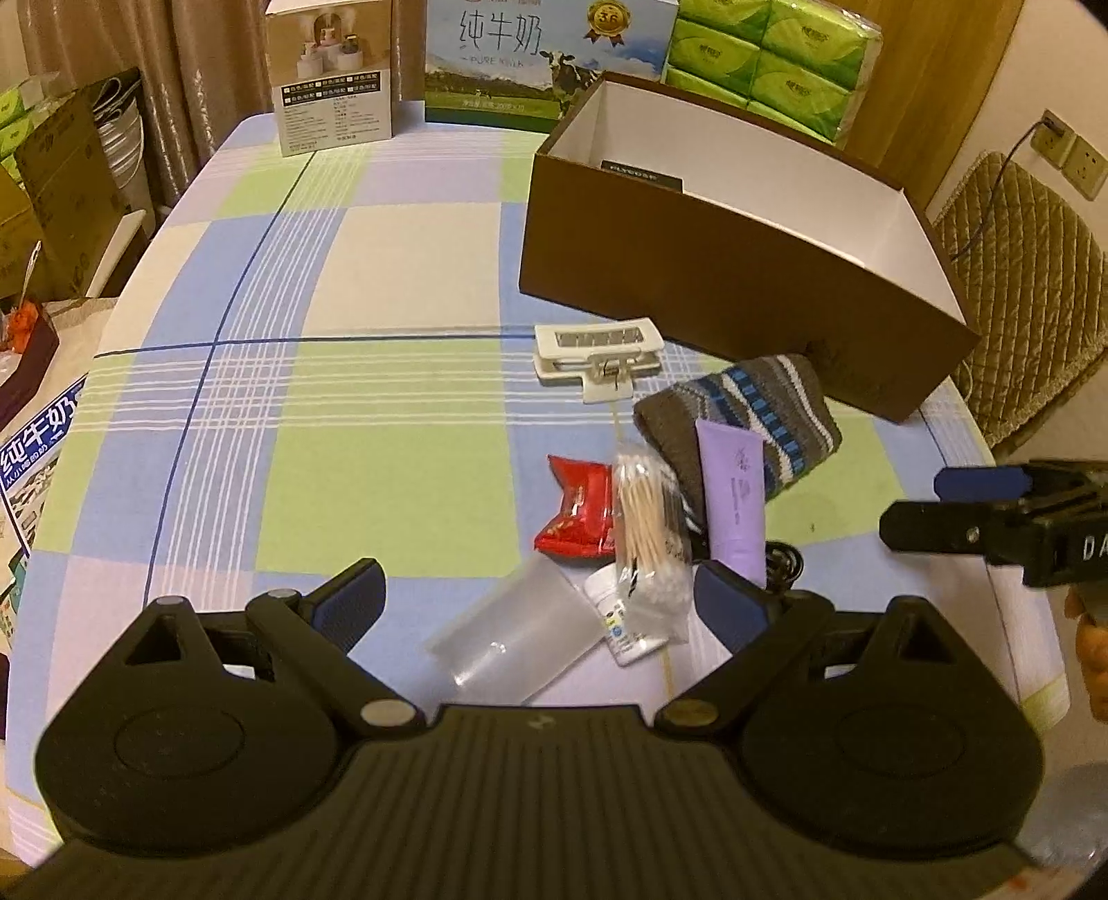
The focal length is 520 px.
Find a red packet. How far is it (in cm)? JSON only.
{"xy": [579, 532], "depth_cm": 25.9}
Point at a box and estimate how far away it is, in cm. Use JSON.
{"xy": [779, 248], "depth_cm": 28.3}
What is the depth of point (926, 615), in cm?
7.3
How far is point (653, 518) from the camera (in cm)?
23.9
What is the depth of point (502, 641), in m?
0.224
